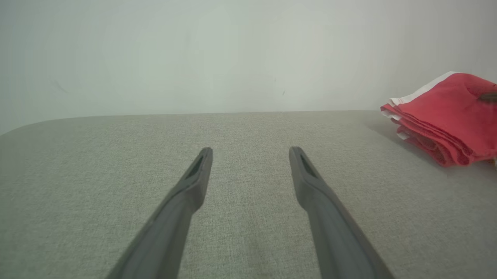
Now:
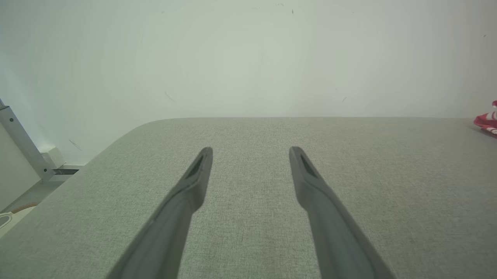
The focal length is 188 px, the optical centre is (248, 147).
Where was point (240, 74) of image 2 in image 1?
[161, 60]
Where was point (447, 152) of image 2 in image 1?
[386, 150]
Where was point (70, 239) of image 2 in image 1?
out of view
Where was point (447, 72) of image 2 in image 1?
[376, 66]
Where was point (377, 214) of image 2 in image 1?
hidden
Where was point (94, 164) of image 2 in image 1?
out of view
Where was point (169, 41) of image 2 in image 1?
[53, 11]
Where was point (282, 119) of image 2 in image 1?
[211, 118]
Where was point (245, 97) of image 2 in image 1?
[170, 89]
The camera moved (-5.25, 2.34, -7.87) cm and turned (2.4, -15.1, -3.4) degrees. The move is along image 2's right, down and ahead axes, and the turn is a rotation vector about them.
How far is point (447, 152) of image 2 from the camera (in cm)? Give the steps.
In image 1: (386, 150)
Lens distortion: too large to triangulate
Depth ≈ 30.5 cm
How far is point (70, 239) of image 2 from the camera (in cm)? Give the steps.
In image 1: out of view, so can't triangulate
Depth ≈ 21.2 cm
